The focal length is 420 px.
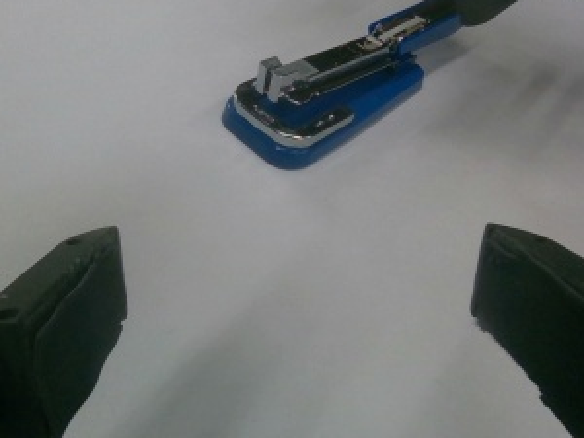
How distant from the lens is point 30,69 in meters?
0.226

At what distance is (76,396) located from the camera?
7.1 cm

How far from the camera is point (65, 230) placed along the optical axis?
16.6 centimetres

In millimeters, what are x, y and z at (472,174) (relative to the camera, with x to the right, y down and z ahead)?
(96, -24, 235)

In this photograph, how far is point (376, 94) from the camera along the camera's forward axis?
0.250m

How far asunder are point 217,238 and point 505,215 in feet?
0.473

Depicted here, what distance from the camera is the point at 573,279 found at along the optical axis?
0.074m

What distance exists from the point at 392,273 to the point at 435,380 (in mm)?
45

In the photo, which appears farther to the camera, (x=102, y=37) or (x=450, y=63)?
(x=450, y=63)

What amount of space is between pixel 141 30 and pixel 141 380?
23.0 centimetres

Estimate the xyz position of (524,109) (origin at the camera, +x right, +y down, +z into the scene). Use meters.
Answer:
(0.151, -0.071, 0.288)

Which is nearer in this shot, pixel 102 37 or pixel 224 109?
pixel 224 109

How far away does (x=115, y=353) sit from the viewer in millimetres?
139

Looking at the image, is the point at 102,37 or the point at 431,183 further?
the point at 102,37

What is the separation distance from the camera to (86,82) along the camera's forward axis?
0.748 ft

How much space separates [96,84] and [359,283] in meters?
0.178

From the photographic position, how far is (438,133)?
0.254 meters

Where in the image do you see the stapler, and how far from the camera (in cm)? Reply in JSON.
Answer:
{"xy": [326, 90], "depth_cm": 21.7}
